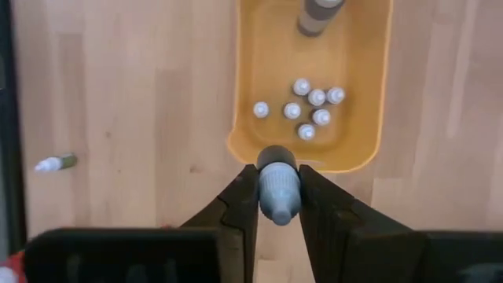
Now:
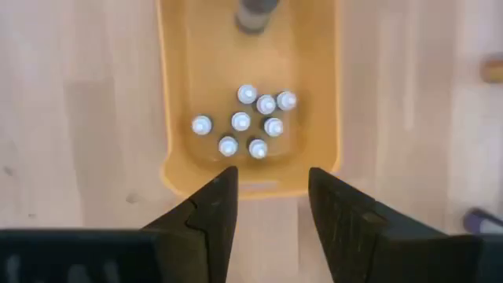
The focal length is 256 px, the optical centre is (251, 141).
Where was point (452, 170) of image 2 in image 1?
[497, 179]
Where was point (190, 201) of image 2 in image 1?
on the gripper
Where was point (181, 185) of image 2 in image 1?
[242, 154]
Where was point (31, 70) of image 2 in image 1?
[133, 57]
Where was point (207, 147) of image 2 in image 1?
[264, 128]
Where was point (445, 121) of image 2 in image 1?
[493, 129]
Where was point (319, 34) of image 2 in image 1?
[371, 39]
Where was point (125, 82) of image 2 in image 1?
[201, 71]
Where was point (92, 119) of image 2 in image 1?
[173, 99]
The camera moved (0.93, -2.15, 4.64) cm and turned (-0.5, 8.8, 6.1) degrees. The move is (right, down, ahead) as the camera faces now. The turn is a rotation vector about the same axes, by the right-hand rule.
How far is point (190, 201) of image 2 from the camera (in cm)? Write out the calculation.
Same point in image 1: it moves with the camera, so can't triangulate
Estimated depth ≈ 7.4 cm
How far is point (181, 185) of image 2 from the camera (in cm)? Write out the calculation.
Same point in image 1: (242, 154)
Lens distortion: small
Without the rotation = (242, 154) rotated by (0.5, -8.8, -6.1) degrees = (204, 155)
Parallax in y = 155 - 185 = -30 px
Pixels from centre = 155 - 141 = 14 px
Depth = (focal length · move down - pixels from centre · move ahead) / parallax = (256 · (-2.15) - 14 · 4.64) / (-30) = (-550.4 - 64.96) / (-30) = -615.36 / (-30) = 20.5 cm
